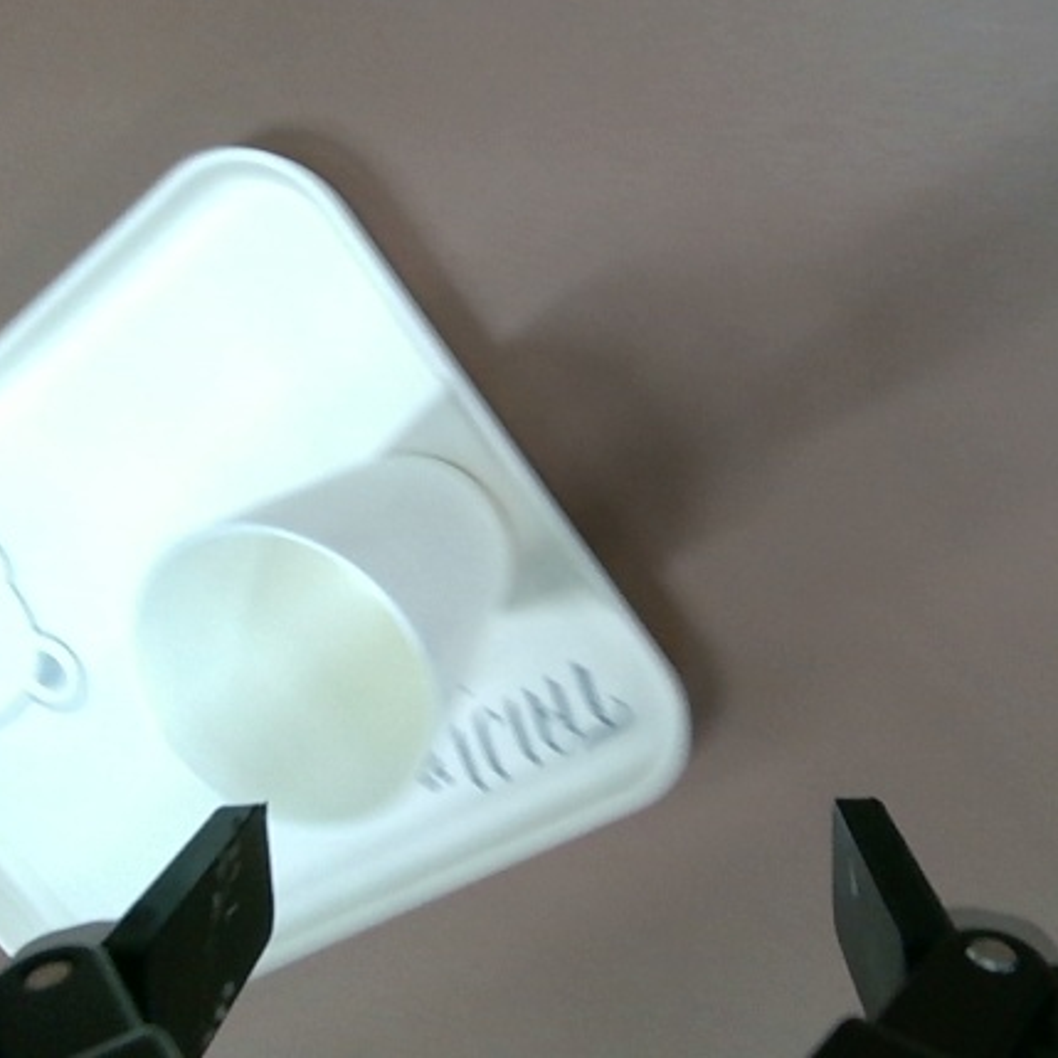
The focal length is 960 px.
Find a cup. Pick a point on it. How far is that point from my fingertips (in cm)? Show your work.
Where the fingertips would meet: at (552, 817), depth ≈ 16.4 cm
Cup: at (289, 718), depth ≈ 21.4 cm
Ahead = object depth − fingertip depth = 21.4 − 16.4 = 5.0 cm
Right of the fingertips ≈ -6.2 cm
Down from the fingertips ≈ -0.4 cm
Total distance = √(ahead² + right² + down²) = √(5.0² + (-6.2)² + (-0.4)²) = 8.0 cm
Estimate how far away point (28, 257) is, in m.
0.284
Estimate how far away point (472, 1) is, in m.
0.234
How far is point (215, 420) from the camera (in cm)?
28.4
